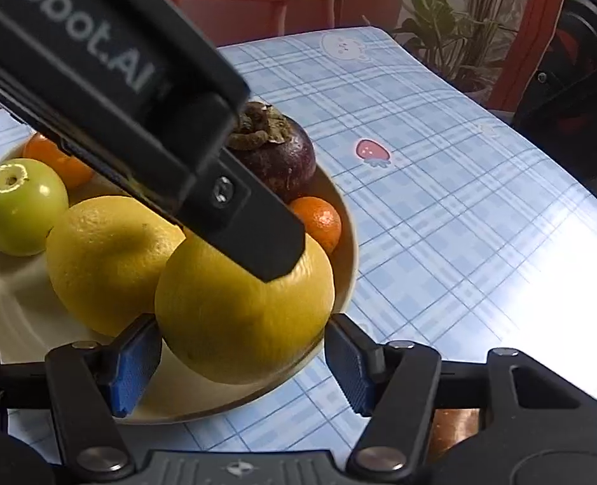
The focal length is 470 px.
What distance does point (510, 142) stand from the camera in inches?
13.81

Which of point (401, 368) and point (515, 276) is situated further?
point (515, 276)

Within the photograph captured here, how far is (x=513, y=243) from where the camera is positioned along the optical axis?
266 millimetres

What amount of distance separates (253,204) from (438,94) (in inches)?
13.14

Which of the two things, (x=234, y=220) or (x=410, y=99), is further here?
(x=410, y=99)

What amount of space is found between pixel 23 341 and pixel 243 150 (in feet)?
0.407

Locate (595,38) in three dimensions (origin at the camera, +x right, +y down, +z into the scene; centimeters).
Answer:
(67.5, -42.2, 83.4)

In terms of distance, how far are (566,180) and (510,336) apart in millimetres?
177

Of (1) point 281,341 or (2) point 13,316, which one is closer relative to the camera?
(1) point 281,341

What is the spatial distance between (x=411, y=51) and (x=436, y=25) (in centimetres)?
7.2

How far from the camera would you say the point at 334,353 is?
0.122m

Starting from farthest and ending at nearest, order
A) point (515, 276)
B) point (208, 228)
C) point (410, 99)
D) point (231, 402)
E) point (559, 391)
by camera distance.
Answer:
point (410, 99) → point (515, 276) → point (231, 402) → point (208, 228) → point (559, 391)

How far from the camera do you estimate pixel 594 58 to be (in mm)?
851

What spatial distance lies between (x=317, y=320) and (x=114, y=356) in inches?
2.07

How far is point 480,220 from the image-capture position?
0.274 meters

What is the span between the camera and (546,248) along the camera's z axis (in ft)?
0.879

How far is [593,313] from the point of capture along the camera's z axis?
237 millimetres

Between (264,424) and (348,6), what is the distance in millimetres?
758

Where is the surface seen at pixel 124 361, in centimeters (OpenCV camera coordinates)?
(-3.7, 2.6, 9.6)

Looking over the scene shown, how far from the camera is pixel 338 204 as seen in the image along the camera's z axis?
0.219 metres

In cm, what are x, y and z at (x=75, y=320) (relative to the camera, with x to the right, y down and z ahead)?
(-9.1, 3.4, 18.0)

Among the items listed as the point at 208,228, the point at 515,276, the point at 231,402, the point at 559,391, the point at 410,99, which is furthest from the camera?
the point at 410,99

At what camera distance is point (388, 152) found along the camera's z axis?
306mm
